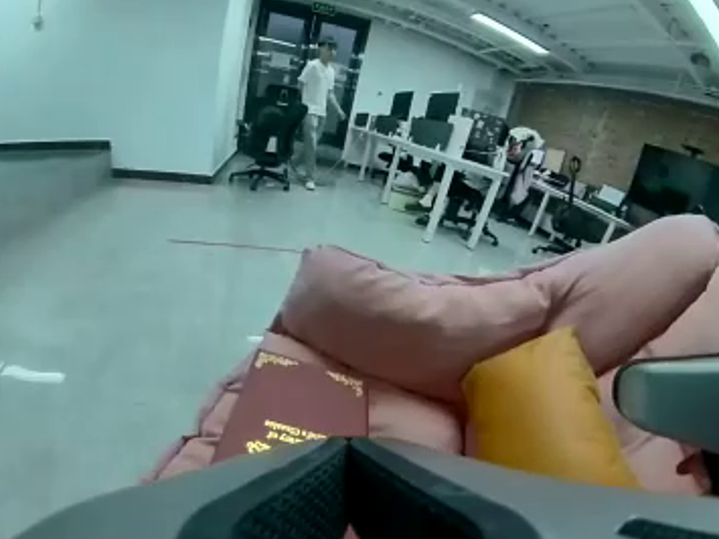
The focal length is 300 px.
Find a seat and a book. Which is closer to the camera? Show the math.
Seat: at (270, 142), depth ≈ 261.7 cm
Book: at (292, 402), depth ≈ 36.7 cm
Compare the depths: 36.7 < 261.7
Closer to the camera: book
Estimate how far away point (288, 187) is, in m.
3.03
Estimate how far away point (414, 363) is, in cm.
44.4
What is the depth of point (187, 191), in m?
2.45
